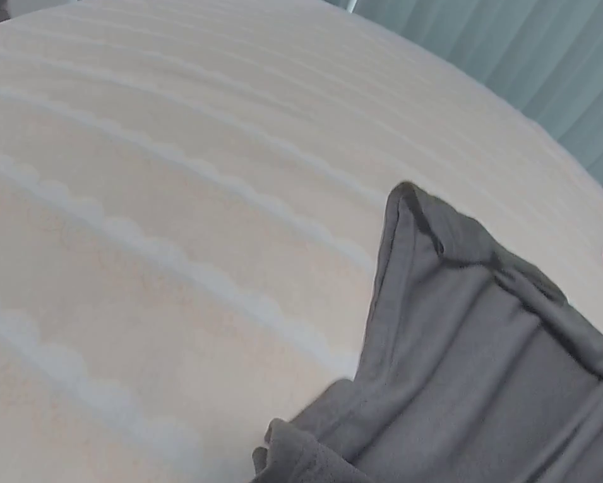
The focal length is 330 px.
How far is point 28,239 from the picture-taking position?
0.462 feet

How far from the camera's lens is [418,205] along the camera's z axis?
0.26 meters

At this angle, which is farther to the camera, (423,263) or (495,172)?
(495,172)

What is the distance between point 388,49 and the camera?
770 millimetres

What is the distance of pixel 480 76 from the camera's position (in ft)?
4.42

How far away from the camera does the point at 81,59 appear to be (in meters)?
0.30

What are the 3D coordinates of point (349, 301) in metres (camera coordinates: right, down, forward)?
(0.028, 0.034, 0.187)

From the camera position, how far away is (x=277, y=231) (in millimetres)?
204

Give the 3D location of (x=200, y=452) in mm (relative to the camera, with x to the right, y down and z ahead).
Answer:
(-38, 80, 105)

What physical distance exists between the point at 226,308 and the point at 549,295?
0.28m

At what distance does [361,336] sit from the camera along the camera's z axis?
6.81 inches

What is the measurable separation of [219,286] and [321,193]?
117 mm

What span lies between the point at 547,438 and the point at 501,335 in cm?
7.8

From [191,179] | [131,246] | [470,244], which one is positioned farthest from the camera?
[470,244]

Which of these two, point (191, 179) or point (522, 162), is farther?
point (522, 162)

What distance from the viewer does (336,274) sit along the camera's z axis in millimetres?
197

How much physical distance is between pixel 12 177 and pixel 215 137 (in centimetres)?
14.8

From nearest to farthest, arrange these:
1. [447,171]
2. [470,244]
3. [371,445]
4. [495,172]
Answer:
[371,445]
[470,244]
[447,171]
[495,172]

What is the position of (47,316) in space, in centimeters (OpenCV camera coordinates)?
(-11.4, 2.8, 11.8)

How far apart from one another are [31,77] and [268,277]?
31.6cm

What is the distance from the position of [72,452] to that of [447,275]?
24.5 centimetres

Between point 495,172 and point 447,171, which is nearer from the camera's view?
point 447,171

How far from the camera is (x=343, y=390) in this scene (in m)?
0.14
